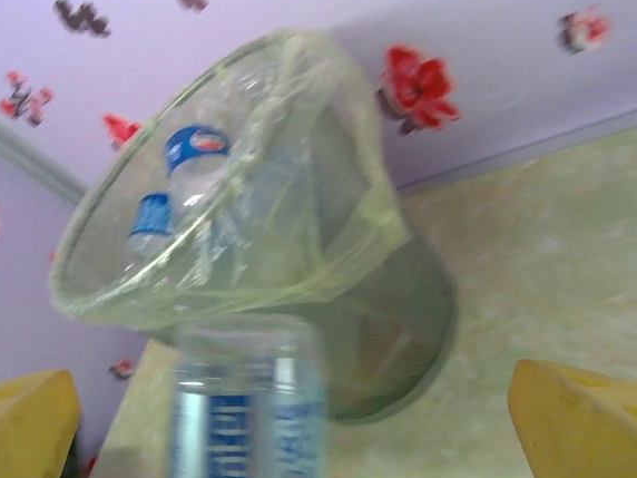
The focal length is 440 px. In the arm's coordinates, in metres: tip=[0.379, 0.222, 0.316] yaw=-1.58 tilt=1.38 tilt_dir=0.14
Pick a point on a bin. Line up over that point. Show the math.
Bin: at (370, 285)
Going straight down, the gripper lands: below the image
Gap right in the image ≈ -0.042 m
Gap up in the image ≈ 0.158 m
Image right, in the arm's axes = (cos(yaw), sin(yaw)) = (cos(-1.58), sin(-1.58)) = (-0.009, -1.000)
Image up, in the arm's axes = (-sin(yaw), cos(yaw)) = (1.000, -0.009)
Move = gap right * image right + gap up * image up = -0.042 * (-0.009, -1.000) + 0.158 * (1.000, -0.009) = (0.158, 0.041) m
Target = tip + move = (0.379, 0.222) + (0.158, 0.041) = (0.537, 0.263) m
Distance to move = sqrt(0.158^2 + 0.041^2) = 0.163 m
Lined up before the move (within 0.02 m)? 0.163 >= 0.02, so no
